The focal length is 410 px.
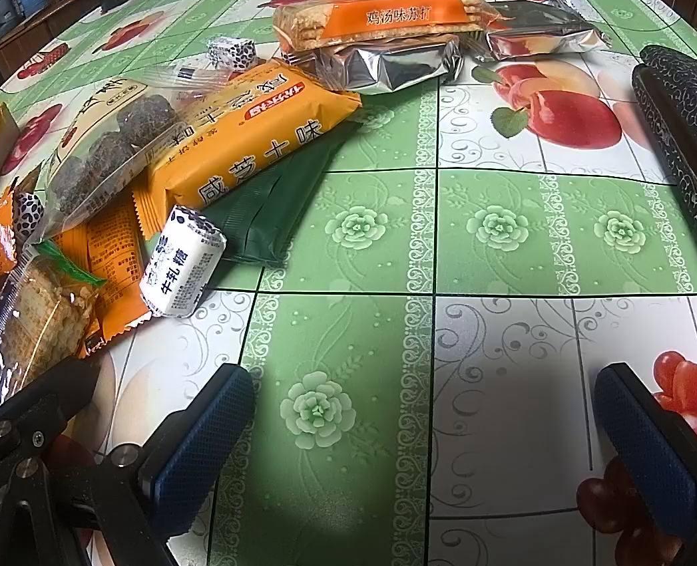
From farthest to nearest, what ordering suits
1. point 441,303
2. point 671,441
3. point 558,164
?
1. point 558,164
2. point 441,303
3. point 671,441

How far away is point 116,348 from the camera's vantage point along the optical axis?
13.5 centimetres

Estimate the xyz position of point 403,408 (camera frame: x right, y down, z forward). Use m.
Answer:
(0.014, 0.035, 0.111)

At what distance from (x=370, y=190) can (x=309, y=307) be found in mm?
54

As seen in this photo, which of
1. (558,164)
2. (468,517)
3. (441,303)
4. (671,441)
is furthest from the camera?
(558,164)

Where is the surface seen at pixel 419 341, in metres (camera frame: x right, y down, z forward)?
(0.021, 0.018, 0.121)

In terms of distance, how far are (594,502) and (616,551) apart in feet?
0.058

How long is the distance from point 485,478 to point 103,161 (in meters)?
0.169

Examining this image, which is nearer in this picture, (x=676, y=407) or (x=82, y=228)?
(x=676, y=407)

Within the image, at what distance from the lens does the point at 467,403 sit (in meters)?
0.108

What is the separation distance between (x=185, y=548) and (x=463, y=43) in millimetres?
244

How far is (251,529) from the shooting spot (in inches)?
3.87

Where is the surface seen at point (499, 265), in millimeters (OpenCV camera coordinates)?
(50, -6, 130)

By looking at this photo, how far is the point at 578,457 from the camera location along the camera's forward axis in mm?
93

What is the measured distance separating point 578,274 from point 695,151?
74 mm

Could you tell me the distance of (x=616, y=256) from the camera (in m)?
0.123

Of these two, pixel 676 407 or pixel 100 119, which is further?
pixel 100 119

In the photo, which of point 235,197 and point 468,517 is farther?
point 235,197

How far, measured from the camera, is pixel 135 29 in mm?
348

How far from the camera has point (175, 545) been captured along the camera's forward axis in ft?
0.318

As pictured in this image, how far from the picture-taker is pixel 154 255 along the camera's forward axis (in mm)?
130

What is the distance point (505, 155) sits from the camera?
0.156 m

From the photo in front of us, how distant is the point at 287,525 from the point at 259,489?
1.3cm
